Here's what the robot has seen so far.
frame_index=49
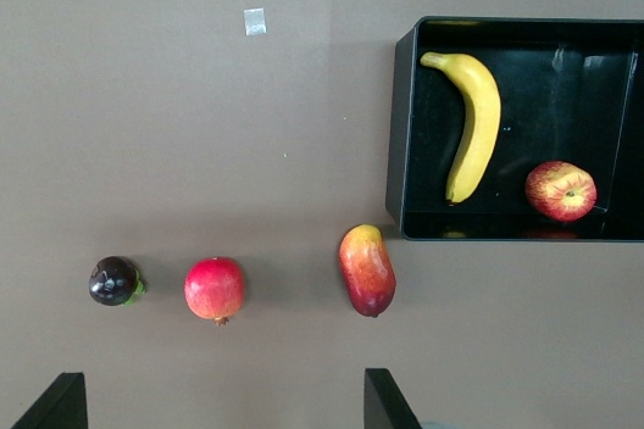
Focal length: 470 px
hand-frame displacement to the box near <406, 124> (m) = right 0.176, up 0.117 and forward 0.372
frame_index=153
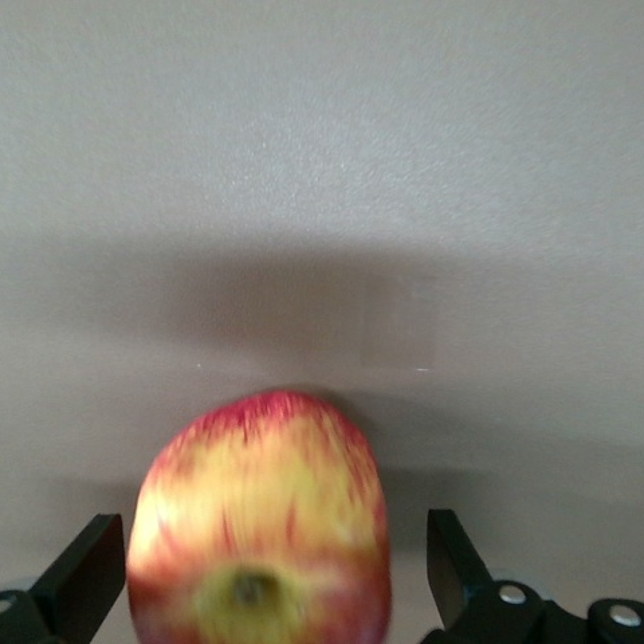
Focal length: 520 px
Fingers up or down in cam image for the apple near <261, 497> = up
